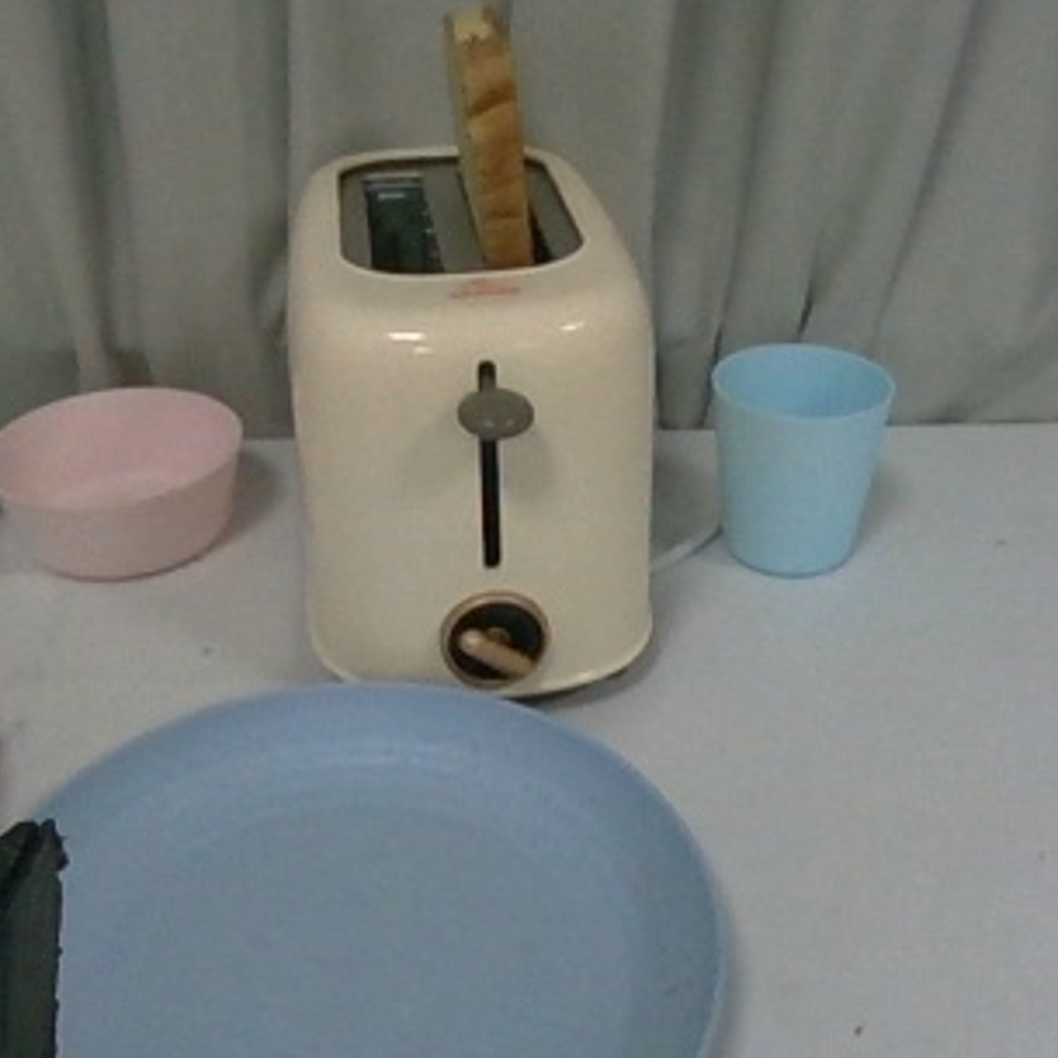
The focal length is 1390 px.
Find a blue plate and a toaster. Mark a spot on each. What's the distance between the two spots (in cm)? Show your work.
Blue plate: pixel (355, 973), depth ~ 41.5 cm
Toaster: pixel (397, 476), depth ~ 47.1 cm
Offset in the image plane ~ 15.1 cm
Depth offset = 47.1 - 41.5 = 5.6 cm
Total distance = sqrt(offset in the image plane**2 + depth offset**2) = sqrt(15.1**2 + 5.6**2) = 16.1 cm
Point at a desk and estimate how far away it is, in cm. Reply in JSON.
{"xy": [1011, 716], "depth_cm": 52.3}
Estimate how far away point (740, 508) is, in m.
0.605
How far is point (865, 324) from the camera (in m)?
0.676
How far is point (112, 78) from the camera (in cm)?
62.1
